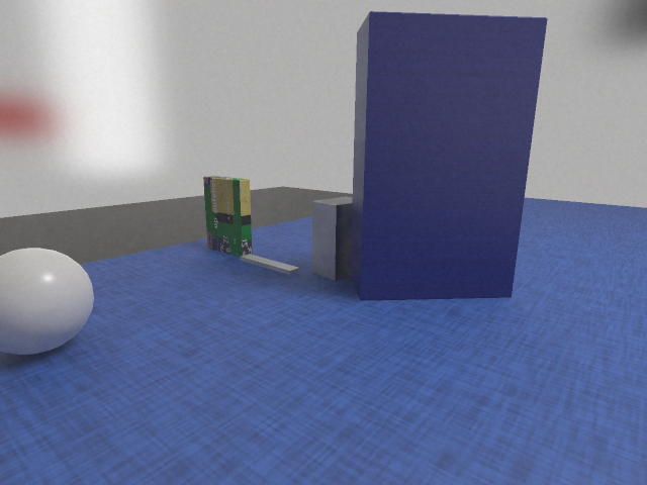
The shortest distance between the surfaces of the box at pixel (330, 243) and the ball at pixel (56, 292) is 167 mm.
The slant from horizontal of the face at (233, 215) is 90 degrees.
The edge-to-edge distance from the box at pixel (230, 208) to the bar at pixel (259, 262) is 5 mm.
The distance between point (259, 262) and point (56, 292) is 185 mm.
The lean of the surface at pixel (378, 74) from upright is 0 degrees.
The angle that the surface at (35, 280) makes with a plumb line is 39 degrees.
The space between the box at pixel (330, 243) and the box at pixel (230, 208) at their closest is 84 mm.
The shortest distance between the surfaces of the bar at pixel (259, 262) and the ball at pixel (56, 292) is 152 mm.
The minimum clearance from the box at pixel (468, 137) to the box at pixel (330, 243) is 4 mm.
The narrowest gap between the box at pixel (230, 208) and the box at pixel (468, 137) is 117 mm.
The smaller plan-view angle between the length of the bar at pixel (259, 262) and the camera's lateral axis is 40 degrees.
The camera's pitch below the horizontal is 14 degrees.
